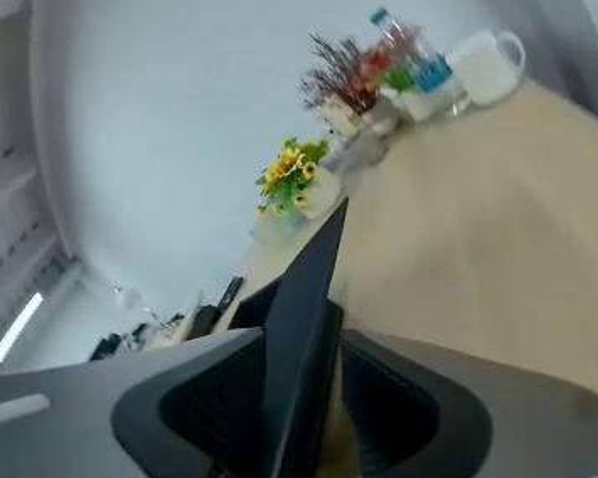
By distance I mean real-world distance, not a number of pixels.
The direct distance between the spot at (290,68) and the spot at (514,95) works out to 80.8 cm.
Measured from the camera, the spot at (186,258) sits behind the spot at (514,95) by 187.1 cm.
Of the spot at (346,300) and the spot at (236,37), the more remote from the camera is the spot at (236,37).
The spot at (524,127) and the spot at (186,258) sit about 230.4 cm from each other.
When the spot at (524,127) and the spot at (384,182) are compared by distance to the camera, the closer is the spot at (524,127).
